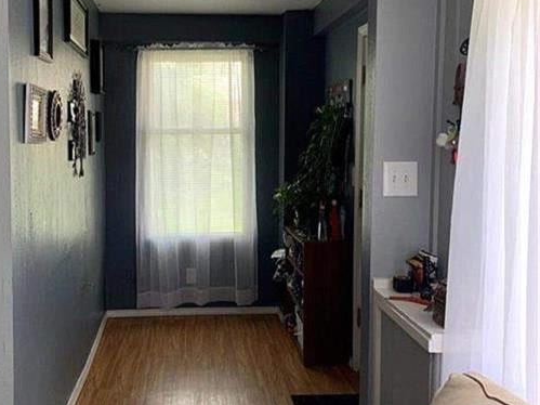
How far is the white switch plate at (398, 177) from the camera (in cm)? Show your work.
Opposite edges: (400, 161), (400, 197)
Physical size ≈ 13.8 cm
Apparent size = 197 - 161 = 36 px
Focal length ≈ 680 px
Depth = focal length · physical size / apparent size = 680 · 13.8 / 36 = 260.7 cm
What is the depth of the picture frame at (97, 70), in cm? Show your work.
Opposite edges: (96, 38), (97, 95)
Physical size ≈ 38.6 cm
Apparent size = √((97 - 96)² + (95 - 38)²) = 57 px
Depth = focal length · physical size / apparent size = 680 · 38.6 / 57 = 460.5 cm
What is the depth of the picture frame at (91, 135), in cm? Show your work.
Opposite edges: (91, 110), (92, 155)
Physical size ≈ 30.3 cm
Apparent size = √((92 - 91)² + (155 - 110)²) = 45 px
Depth = focal length · physical size / apparent size = 680 · 30.3 / 45 = 457.9 cm
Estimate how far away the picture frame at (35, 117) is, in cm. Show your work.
Opposite edges: (35, 85), (34, 144)
Physical size ≈ 23.9 cm
Apparent size = √((35 - 34)² + (144 - 85)²) = 59 px
Depth = focal length · physical size / apparent size = 680 · 23.9 / 59 = 275.5 cm
